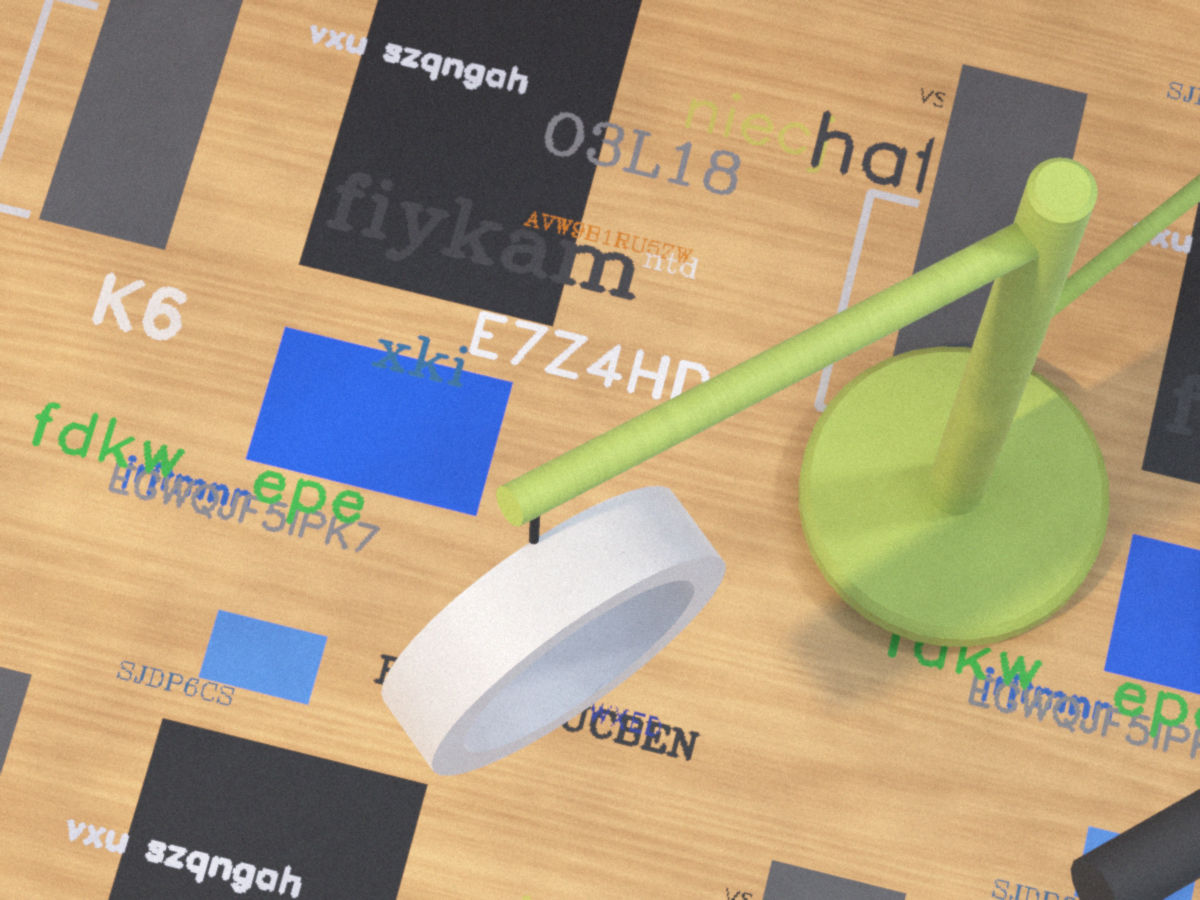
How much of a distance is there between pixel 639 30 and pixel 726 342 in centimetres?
11.8

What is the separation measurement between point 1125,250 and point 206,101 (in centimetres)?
34.8

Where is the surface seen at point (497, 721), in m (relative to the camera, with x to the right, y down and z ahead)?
(-0.028, 0.075, 1.068)

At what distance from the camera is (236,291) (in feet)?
4.203

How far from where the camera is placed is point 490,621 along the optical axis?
1.000 metres

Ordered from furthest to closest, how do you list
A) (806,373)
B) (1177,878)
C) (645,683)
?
1. (645,683)
2. (1177,878)
3. (806,373)

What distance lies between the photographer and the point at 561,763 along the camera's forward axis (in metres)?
1.230

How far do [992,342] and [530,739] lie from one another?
6.95 inches

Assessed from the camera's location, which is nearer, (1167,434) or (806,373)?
(806,373)

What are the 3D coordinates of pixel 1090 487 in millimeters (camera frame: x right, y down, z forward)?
(159, 12, 1252)

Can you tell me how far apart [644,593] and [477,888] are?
18.1 cm

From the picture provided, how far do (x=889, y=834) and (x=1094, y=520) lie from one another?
123 millimetres

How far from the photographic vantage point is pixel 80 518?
1253 mm

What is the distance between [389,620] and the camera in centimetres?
124.4

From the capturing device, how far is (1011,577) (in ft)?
4.071

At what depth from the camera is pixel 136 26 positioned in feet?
4.307

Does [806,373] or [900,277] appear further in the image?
[900,277]

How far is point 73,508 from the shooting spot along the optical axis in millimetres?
1254

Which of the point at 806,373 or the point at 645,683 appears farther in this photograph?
the point at 645,683

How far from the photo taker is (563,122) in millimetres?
1306

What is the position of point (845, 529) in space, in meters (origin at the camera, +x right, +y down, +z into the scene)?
(0.079, 0.026, 1.245)

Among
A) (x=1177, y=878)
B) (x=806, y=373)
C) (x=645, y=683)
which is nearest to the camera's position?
(x=806, y=373)

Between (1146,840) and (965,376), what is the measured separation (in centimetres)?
15.6
